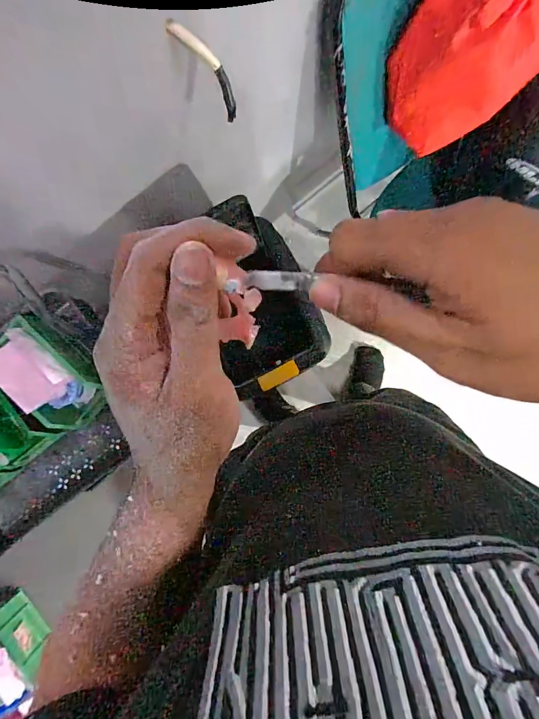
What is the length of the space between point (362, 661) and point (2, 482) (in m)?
0.691

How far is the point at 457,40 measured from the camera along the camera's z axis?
48.1 cm

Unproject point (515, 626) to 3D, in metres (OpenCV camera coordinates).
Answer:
(0.096, 0.105, 0.147)

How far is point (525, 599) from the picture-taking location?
155mm

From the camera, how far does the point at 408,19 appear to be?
1.673 ft

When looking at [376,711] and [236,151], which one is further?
[236,151]

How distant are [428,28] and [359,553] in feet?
2.097

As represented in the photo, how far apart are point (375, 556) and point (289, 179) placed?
1.056 metres

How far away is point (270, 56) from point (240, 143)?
0.178 meters

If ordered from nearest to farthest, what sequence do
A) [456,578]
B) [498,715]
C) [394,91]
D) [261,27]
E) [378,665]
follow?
[498,715] → [378,665] → [456,578] → [261,27] → [394,91]

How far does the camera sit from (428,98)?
55.7 centimetres

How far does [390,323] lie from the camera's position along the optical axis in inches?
6.00

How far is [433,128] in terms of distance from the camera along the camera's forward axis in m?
0.591

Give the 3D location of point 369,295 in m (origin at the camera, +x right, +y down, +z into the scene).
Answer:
(0.042, -0.027, 0.156)

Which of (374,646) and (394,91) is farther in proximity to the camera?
(394,91)

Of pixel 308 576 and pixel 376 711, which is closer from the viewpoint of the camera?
pixel 376 711

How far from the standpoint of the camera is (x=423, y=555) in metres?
0.182

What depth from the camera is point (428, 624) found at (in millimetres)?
154

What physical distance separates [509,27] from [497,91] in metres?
0.075

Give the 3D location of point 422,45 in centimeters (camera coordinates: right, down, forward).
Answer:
(20.9, -42.9, 51.1)

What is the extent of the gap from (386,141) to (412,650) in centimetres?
84.5

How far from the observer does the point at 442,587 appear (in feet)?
0.541

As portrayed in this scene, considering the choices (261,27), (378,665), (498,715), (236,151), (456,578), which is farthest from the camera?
(236,151)
